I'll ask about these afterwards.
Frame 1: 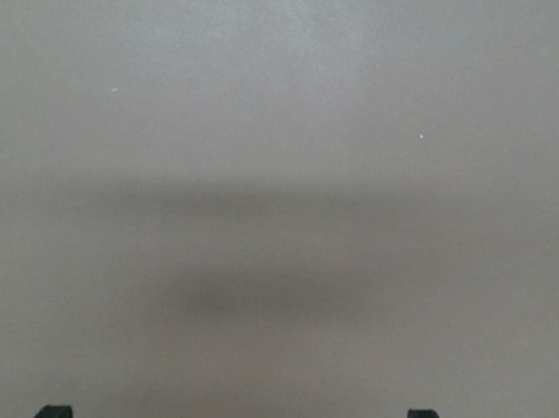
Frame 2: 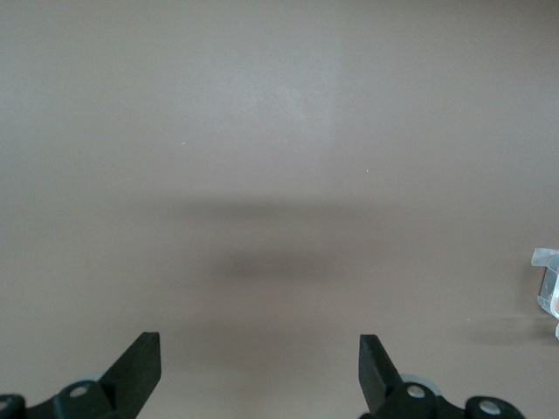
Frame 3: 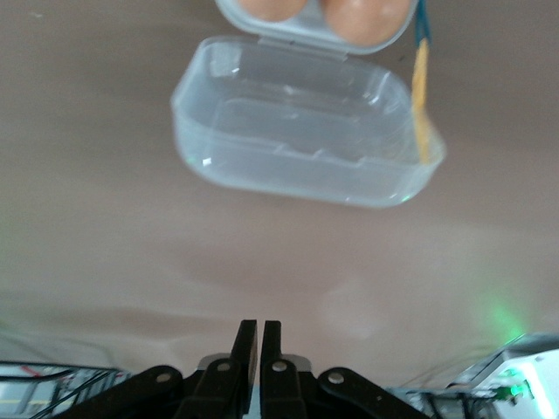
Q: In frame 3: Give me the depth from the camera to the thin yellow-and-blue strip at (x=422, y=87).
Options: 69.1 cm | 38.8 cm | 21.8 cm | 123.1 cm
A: 21.8 cm
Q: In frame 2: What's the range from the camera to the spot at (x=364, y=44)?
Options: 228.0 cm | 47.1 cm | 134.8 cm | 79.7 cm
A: 47.1 cm
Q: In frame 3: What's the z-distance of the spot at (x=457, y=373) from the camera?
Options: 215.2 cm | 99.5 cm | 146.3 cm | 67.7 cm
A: 67.7 cm
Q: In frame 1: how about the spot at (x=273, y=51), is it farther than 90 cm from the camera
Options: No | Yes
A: No
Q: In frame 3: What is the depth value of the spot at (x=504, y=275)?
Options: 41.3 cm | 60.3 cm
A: 41.3 cm
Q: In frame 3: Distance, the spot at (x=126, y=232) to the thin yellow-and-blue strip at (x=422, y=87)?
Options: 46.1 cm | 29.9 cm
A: 29.9 cm
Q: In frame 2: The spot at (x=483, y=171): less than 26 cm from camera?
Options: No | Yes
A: No
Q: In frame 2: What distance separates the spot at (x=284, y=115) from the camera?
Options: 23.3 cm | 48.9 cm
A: 48.9 cm
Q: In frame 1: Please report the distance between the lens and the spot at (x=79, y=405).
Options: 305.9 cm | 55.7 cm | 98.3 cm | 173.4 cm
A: 55.7 cm
